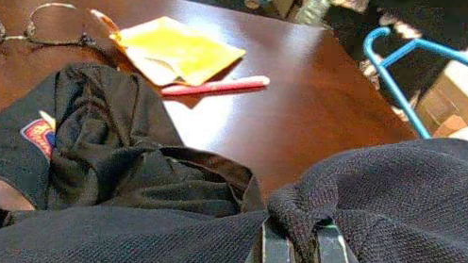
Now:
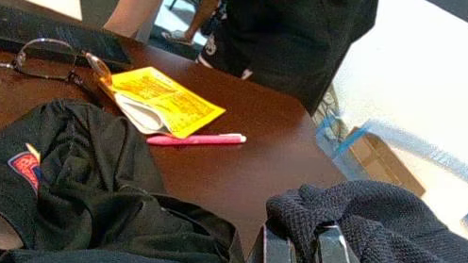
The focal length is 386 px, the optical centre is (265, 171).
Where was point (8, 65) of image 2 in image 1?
[21, 37]
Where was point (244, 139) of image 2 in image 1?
[268, 81]
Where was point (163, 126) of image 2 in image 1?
[178, 76]
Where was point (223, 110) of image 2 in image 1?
[243, 53]
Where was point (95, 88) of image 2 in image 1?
[109, 46]
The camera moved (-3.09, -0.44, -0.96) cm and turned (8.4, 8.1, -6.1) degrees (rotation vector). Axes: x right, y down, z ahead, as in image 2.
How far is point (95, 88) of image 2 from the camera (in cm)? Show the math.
Match in image 1: (109, 46)
Lens distortion: small
Without the rotation = (109, 46) rotated by (-8.4, -8.1, 6.1) degrees = (61, 81)
Shift in x = 61 − 95 = -34 px
Pixels from centre = 61 − 265 = -204 px
Depth = (focal length × move right − pixels from centre × move ahead) / shift = (386 × (-3.09) − (-204) × (-0.96)) / (-34) = (-1192.74 − 195.84) / (-34) = -1388.58 / (-34) = 40.8 cm
